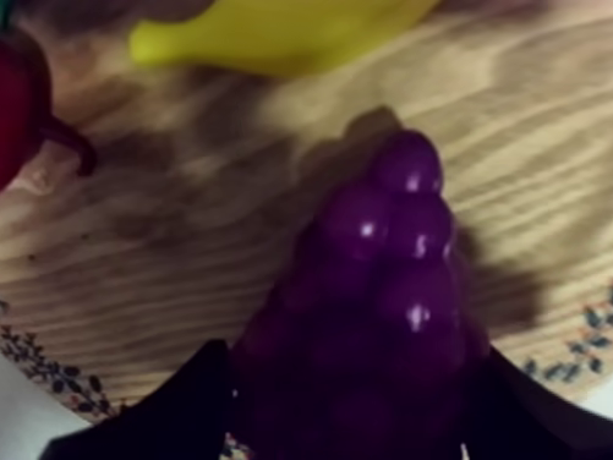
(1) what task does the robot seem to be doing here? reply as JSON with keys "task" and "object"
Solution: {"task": "picking up or placing", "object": "purple toy grapes"}
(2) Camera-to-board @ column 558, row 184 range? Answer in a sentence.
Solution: I'd say 13.7 cm.
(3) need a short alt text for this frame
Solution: Gripper at purple toy grapes on wood-grain surface
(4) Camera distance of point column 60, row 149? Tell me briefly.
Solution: 14.2 cm or so.
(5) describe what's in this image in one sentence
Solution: A black gripper is at a bunch of shiny purple toy grapes on a wood-grain surface with a patterned rim, with a yellow banana-like object and a red object with a dark red tail partly in view.
